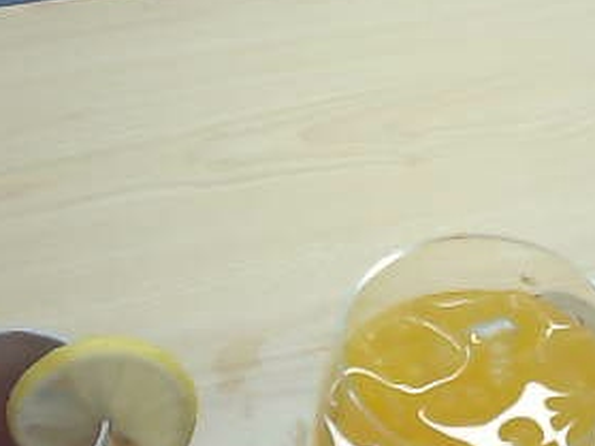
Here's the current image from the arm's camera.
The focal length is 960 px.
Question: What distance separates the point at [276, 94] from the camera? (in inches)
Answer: ~23.8 in

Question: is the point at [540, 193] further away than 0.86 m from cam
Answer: no

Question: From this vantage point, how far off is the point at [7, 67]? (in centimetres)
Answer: ~63.3 cm

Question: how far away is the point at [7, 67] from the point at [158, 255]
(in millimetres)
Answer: ~199 mm

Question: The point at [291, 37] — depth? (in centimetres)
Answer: ~64.8 cm

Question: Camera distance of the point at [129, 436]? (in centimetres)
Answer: ~33.4 cm

